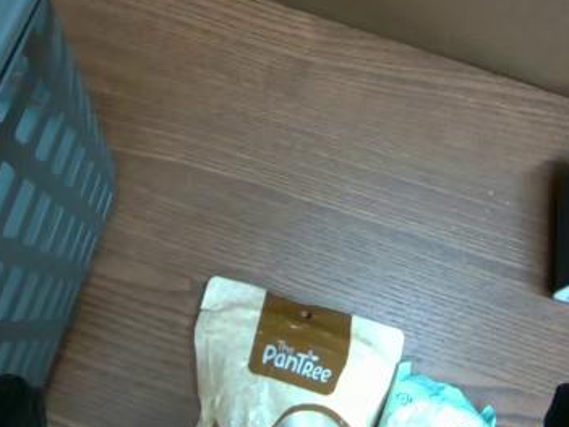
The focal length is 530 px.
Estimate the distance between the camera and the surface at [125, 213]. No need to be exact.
417mm
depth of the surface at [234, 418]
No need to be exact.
350mm
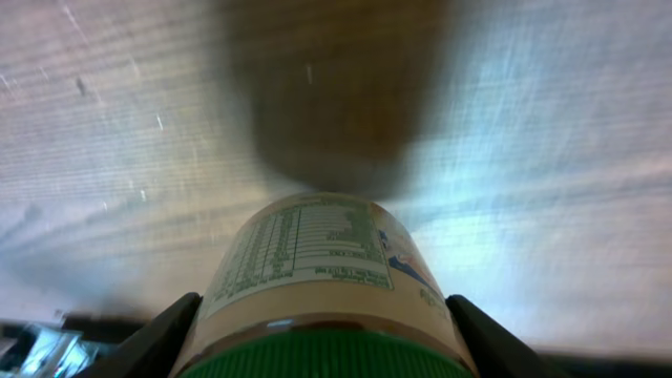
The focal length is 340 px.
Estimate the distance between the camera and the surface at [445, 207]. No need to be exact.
130mm
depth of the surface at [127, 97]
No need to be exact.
112mm
